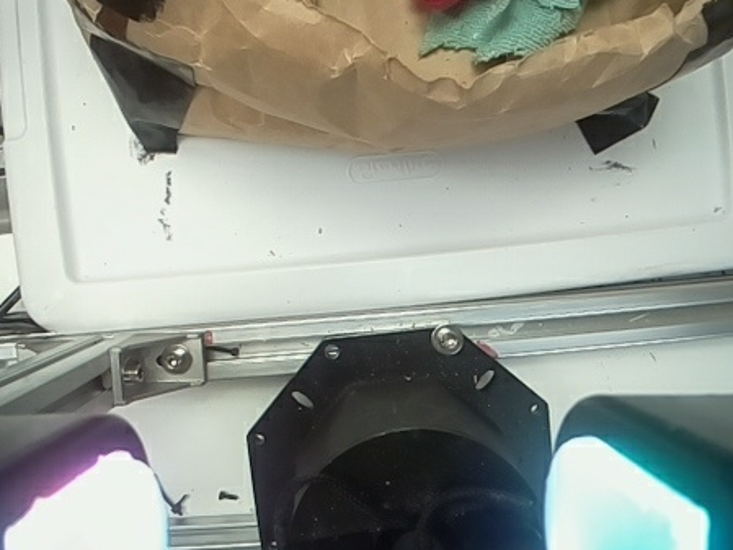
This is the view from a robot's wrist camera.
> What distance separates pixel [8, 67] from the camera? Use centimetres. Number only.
29.1
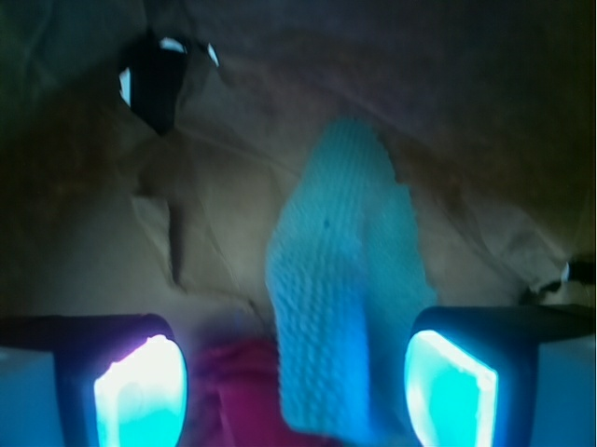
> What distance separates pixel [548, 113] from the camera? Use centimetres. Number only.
7.3
